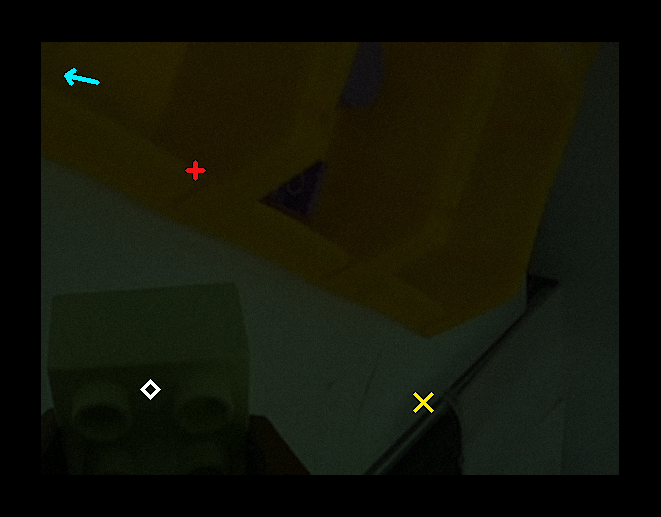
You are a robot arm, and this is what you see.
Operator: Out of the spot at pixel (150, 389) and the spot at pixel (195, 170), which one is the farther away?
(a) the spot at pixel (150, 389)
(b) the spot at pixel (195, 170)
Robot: (b) the spot at pixel (195, 170)
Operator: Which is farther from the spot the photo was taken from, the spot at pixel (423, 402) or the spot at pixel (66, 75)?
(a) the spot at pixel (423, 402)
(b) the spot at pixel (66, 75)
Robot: (a) the spot at pixel (423, 402)
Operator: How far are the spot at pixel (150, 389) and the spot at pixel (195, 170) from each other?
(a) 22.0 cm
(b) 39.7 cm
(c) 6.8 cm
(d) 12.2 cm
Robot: (a) 22.0 cm
